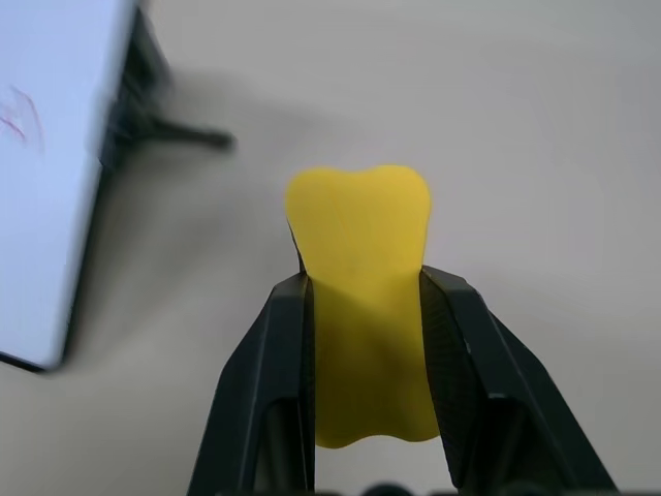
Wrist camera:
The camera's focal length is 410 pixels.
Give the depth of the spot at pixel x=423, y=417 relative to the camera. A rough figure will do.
9 cm

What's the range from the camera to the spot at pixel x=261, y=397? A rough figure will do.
6 cm

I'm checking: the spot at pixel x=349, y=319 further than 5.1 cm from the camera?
yes

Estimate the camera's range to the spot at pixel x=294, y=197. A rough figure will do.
10 cm

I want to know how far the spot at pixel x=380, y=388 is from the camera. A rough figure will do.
9 cm

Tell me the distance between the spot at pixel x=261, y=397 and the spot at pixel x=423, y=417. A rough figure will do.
5 cm

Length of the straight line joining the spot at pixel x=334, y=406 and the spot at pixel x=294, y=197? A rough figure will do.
5 cm

